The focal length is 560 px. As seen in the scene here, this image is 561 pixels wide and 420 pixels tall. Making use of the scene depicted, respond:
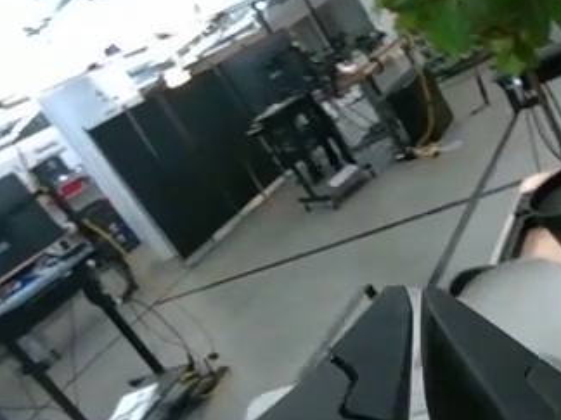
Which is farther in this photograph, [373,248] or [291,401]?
[373,248]

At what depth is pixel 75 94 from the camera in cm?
497.2

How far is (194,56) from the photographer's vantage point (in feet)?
16.66

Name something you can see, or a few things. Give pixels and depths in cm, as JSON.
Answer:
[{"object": "white slides", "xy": [532, 303], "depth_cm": 31.4}]

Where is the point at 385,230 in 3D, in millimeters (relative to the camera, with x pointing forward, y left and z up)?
(3599, -685, -135)

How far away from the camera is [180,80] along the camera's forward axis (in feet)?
16.47

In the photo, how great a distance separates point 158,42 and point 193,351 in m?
2.77

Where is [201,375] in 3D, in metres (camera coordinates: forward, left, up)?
(3.185, 0.423, -0.919)

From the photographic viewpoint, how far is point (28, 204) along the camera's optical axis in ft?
9.94

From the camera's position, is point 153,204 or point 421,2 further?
point 153,204

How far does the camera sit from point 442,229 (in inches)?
120.86

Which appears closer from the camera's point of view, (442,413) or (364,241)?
(442,413)

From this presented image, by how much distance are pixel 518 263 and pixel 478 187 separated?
3.10 meters

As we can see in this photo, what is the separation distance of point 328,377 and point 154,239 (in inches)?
205.29

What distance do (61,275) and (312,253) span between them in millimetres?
1702

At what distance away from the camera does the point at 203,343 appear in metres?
3.71

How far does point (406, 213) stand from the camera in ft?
11.81

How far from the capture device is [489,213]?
2.89 meters
